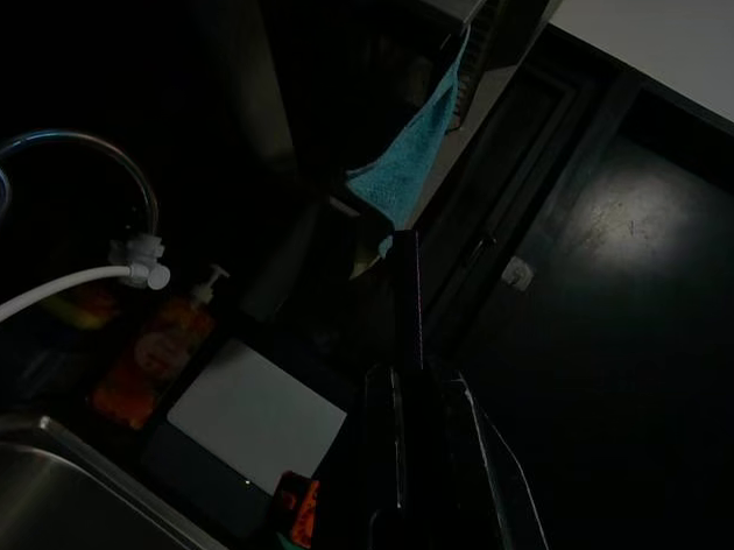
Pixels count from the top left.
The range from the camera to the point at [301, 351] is 0.889 m.
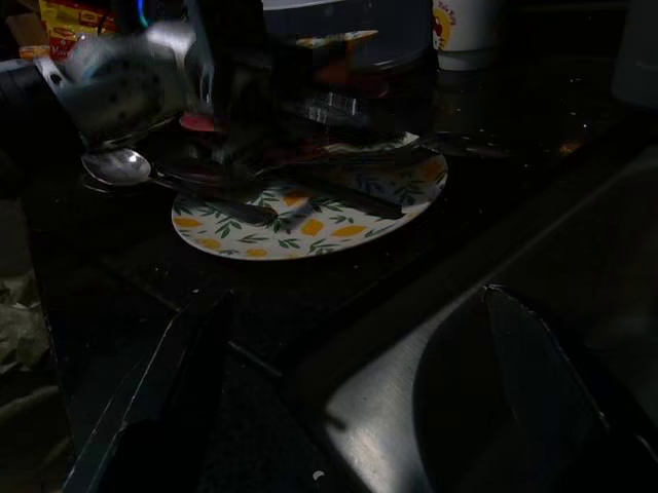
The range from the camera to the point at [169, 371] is 0.073 m.
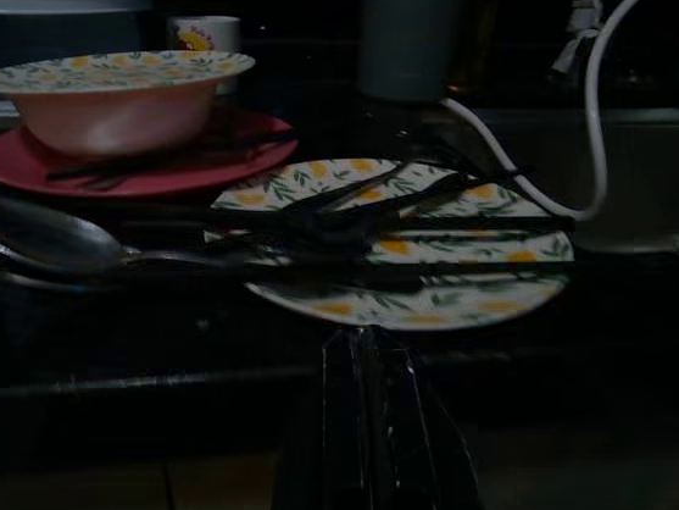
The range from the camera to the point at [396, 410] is 0.078 m.
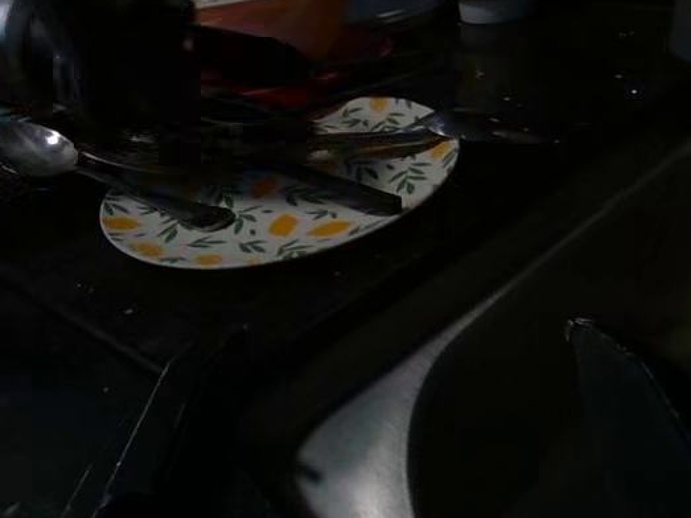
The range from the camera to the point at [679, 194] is 0.311 m.
